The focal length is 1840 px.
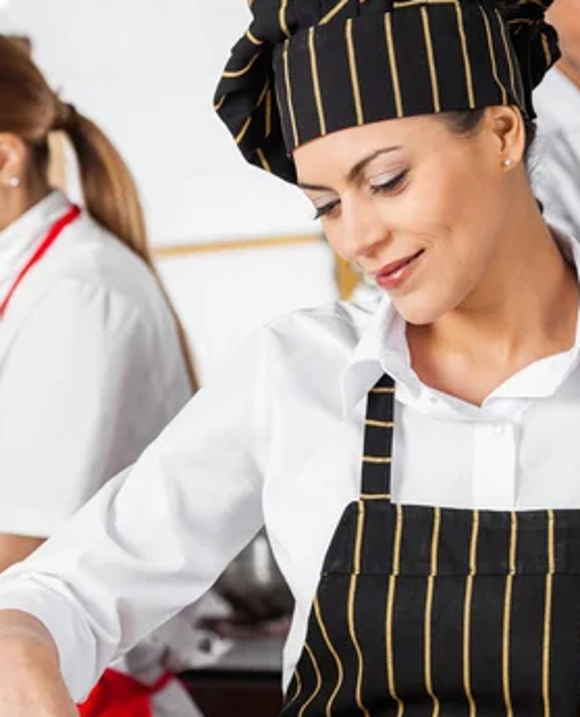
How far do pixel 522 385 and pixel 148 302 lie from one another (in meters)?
0.83

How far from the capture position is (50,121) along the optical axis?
8.31 ft

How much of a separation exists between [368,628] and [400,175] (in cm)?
40

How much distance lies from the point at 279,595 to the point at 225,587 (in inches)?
4.1

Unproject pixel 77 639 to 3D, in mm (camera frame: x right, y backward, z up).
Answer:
(-189, -1652, -251)

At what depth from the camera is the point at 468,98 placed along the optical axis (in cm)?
159

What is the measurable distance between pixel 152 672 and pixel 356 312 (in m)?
0.82

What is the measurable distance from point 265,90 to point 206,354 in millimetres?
2058

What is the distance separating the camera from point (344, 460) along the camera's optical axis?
1678mm

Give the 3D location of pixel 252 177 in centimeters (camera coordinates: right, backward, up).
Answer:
(-7, -369, 36)

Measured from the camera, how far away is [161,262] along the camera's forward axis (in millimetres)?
3760

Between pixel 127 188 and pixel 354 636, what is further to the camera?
pixel 127 188

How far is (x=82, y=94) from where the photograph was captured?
3734 mm

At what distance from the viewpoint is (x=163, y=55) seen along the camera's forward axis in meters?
3.69

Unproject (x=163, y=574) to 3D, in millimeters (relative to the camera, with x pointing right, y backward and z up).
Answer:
(-118, -1725, -202)

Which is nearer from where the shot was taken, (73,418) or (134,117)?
(73,418)

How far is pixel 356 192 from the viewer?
5.13 ft

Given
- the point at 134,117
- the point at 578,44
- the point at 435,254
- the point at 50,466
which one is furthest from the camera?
the point at 134,117

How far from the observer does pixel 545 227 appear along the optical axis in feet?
5.74

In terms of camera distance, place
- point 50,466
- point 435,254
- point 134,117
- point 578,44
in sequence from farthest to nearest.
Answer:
point 134,117, point 578,44, point 50,466, point 435,254

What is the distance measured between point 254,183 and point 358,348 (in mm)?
2028

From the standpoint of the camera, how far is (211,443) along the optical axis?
5.68 ft

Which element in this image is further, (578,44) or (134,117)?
(134,117)
